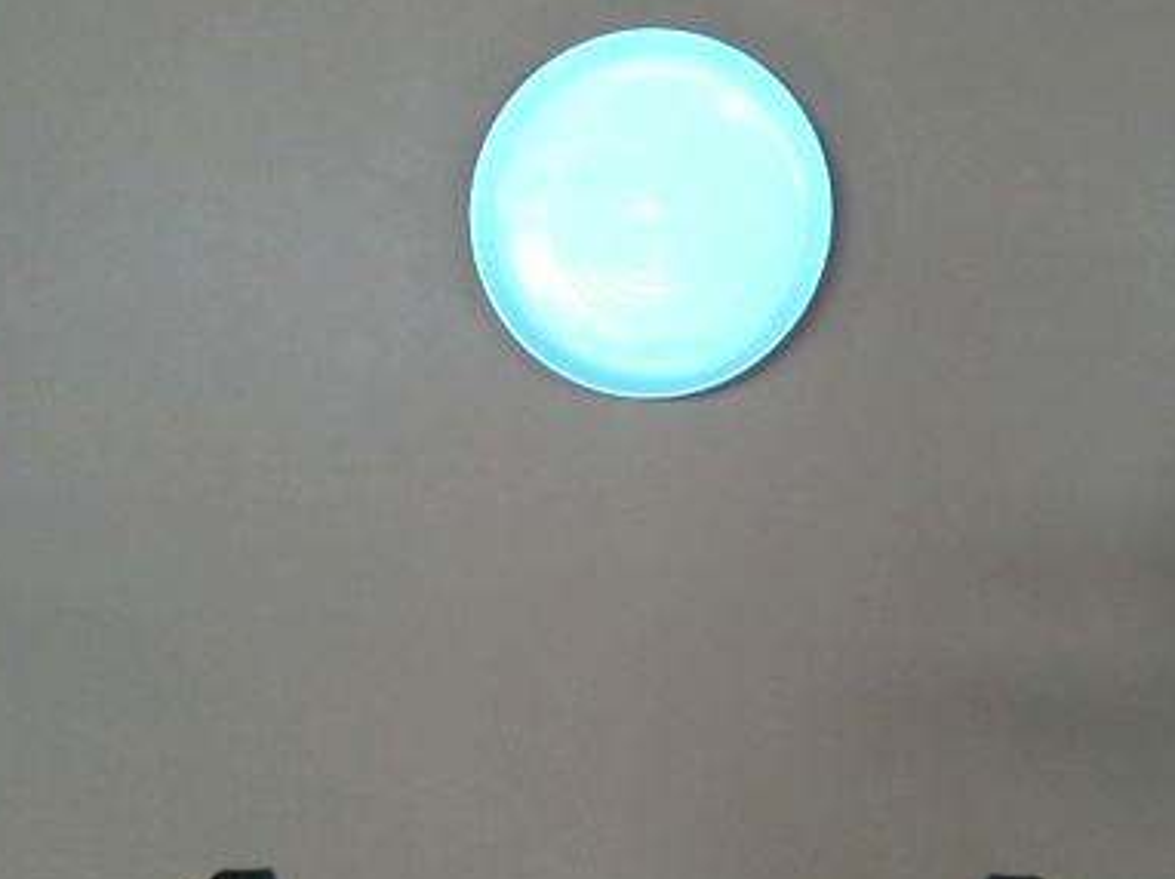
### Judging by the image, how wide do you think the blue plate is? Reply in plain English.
The blue plate: about 18.7 centimetres.

